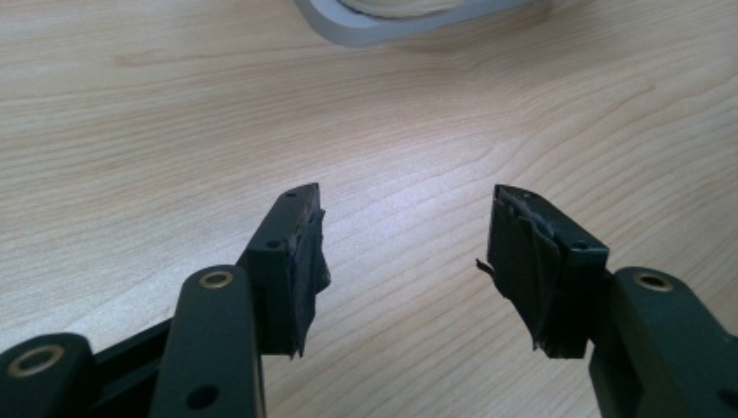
The estimated depth of the rack at [366, 30] from the camera is 19.0cm.
The direct distance between the rack at [366, 30] and point [108, 206] works out to 13.9cm.
The actual distance between point [39, 119] and point [89, 82] is close to 2.3cm.
The camera is separated from point [89, 82] by 15.0cm.
As the crow flies, point [422, 128] to point [361, 330] is 10.1cm.
In camera coordinates, point [361, 330] has a depth of 14.0cm.
